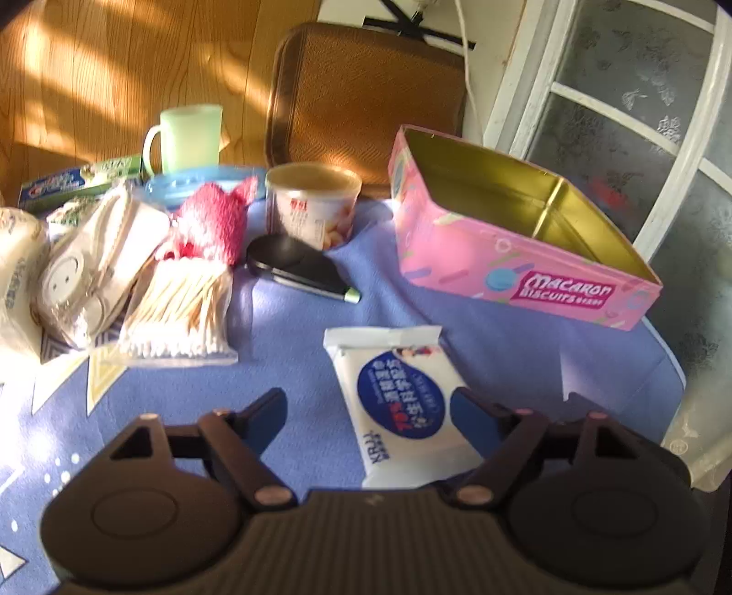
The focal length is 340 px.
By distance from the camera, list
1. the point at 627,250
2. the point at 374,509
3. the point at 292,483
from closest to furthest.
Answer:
the point at 374,509
the point at 292,483
the point at 627,250

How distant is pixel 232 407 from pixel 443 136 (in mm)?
482

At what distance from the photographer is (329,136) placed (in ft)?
1.564

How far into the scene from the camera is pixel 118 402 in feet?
0.488

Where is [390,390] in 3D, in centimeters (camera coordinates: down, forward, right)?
(4.4, 19.6, 1.0)

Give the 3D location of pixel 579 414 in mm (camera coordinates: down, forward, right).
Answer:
(77, 219, 157)

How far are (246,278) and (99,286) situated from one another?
0.372ft

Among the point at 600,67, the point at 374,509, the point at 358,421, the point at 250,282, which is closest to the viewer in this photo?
the point at 374,509

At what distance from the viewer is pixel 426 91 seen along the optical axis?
0.491 metres

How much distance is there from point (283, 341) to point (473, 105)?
2.106 ft

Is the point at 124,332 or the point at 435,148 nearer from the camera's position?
the point at 124,332

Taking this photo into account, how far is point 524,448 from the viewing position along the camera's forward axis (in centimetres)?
7.6

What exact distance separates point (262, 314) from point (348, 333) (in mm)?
61

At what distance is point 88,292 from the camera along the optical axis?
0.533ft

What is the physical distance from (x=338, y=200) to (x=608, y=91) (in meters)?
0.587

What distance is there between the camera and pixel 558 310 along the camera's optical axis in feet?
0.985

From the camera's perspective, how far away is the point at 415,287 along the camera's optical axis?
0.282 metres

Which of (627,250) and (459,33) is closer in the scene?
(627,250)

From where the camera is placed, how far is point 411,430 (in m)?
0.178

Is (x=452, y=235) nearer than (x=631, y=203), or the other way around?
(x=452, y=235)

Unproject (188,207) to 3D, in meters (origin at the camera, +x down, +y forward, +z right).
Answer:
(-0.077, 0.211, -0.134)

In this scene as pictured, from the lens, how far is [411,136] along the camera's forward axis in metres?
0.470

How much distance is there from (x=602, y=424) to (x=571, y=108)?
0.695 m
